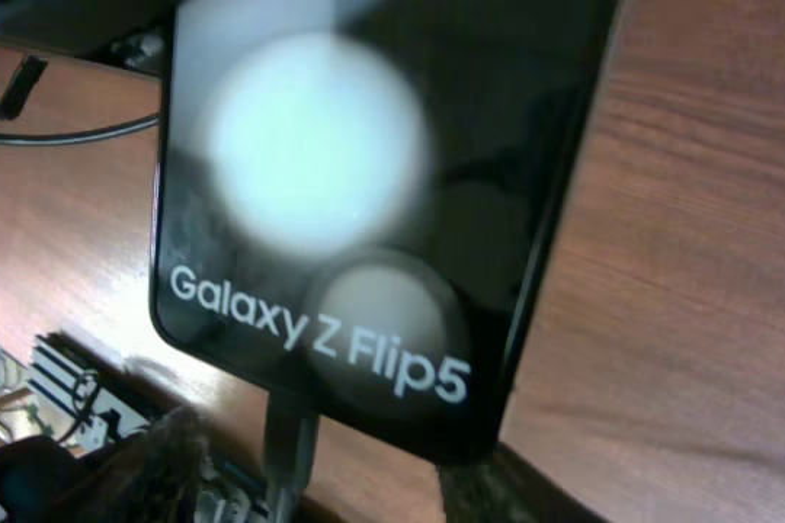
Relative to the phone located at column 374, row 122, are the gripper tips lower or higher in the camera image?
lower
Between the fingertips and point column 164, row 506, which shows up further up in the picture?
the fingertips
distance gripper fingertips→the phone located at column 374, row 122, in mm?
61 mm
